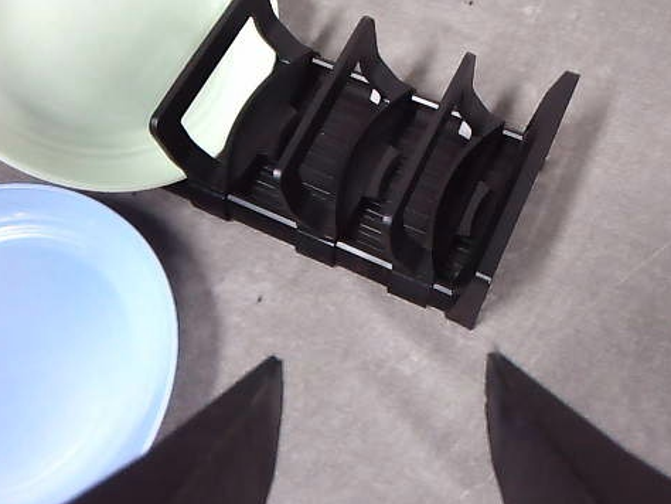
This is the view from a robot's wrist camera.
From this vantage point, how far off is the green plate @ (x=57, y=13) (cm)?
Approx. 33.5 centimeters
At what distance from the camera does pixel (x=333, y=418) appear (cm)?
Approx. 33.1 centimeters
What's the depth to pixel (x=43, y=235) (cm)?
Approx. 36.6 centimeters
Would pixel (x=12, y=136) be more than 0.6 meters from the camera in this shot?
Nope
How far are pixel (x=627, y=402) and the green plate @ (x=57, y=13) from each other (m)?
Approx. 0.352 meters
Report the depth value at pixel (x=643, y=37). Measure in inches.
Approx. 15.5 inches
